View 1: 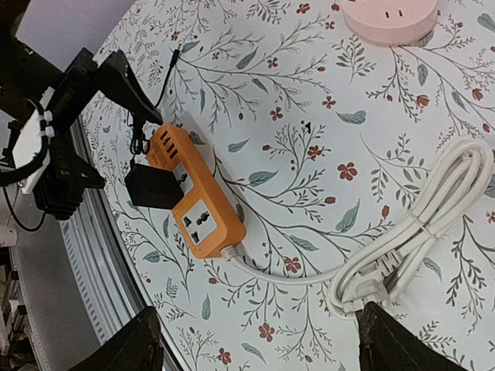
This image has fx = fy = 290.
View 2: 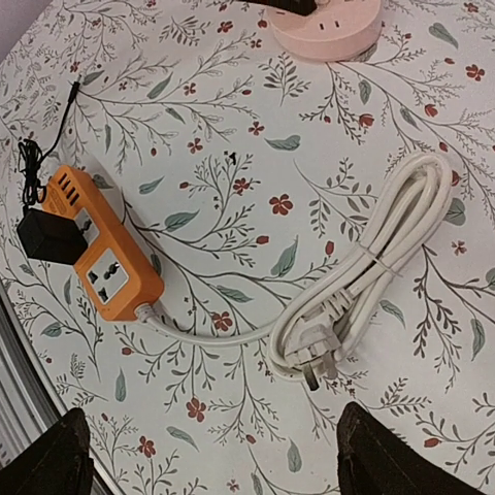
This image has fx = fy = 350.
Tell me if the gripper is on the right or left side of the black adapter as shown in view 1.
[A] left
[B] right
B
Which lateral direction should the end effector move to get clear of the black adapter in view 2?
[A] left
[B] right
B
